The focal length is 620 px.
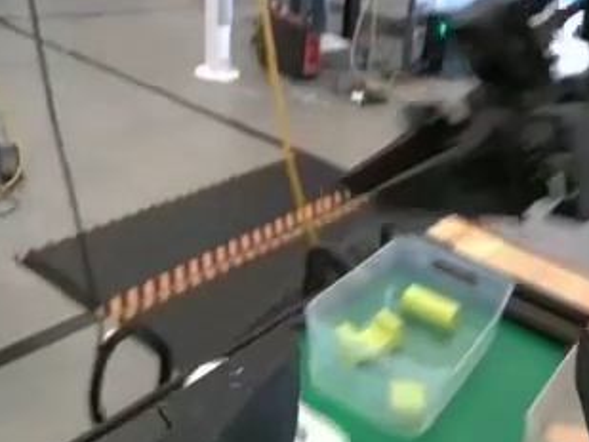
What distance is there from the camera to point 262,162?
2960mm

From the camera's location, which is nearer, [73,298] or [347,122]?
[73,298]

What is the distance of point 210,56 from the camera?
12.854 feet

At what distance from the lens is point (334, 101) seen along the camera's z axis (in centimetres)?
380.4

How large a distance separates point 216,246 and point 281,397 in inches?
87.14

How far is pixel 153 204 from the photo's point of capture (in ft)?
8.334

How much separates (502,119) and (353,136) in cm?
310.4

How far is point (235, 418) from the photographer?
71 millimetres

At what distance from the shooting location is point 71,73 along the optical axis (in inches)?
152.11

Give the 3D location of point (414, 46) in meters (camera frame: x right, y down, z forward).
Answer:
(0.841, -1.211, 4.272)

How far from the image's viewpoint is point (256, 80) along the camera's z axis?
13.237 feet

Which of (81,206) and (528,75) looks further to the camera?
(81,206)

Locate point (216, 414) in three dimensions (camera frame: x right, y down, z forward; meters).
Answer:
(-0.009, 0.022, 0.073)

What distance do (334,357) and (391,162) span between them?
223mm

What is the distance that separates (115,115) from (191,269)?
4.875 ft

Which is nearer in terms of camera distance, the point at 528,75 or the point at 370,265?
the point at 528,75

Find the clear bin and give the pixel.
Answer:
(460, 361)

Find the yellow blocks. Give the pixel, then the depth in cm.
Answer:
(433,307), 63.3 cm

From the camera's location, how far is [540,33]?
30.9 cm
